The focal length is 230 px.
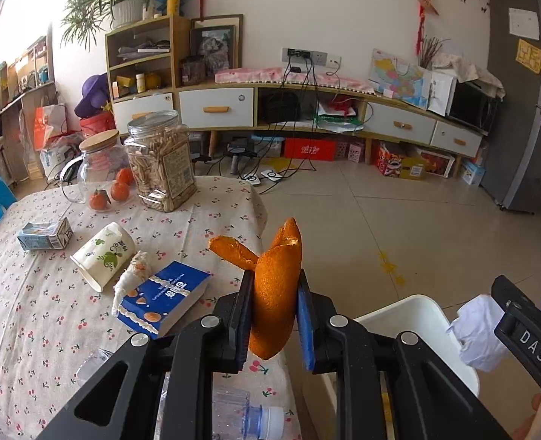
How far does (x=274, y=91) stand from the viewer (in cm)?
101.8

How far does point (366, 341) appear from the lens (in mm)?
62

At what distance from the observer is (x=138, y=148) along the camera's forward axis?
0.296 m

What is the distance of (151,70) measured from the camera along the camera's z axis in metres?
1.013

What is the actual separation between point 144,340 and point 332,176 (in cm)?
113.4

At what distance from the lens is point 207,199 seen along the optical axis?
0.384 m

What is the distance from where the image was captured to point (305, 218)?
0.856m

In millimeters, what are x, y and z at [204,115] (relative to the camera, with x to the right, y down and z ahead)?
(-323, -507, 1017)

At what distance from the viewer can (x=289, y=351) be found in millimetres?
488

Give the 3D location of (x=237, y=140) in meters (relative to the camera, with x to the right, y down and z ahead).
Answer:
(-0.166, -0.396, 1.109)

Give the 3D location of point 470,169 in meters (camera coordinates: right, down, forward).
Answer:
(1.448, -0.371, 1.193)

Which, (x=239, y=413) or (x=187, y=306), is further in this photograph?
(x=187, y=306)

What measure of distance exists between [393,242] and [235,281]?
70.0 centimetres

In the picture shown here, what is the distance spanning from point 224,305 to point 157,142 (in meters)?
0.294

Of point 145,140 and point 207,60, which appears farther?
point 207,60

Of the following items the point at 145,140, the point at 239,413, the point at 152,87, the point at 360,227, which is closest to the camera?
the point at 239,413

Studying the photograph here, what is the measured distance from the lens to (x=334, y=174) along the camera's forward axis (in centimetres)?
112.6

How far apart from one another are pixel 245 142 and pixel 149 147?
2.863 ft

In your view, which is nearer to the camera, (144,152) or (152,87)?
(144,152)

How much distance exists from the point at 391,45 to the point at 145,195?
1500 mm

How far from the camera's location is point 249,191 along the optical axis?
1.393ft

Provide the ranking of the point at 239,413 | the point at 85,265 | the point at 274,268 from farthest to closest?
1. the point at 85,265
2. the point at 239,413
3. the point at 274,268

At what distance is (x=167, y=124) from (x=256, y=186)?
71.3 centimetres
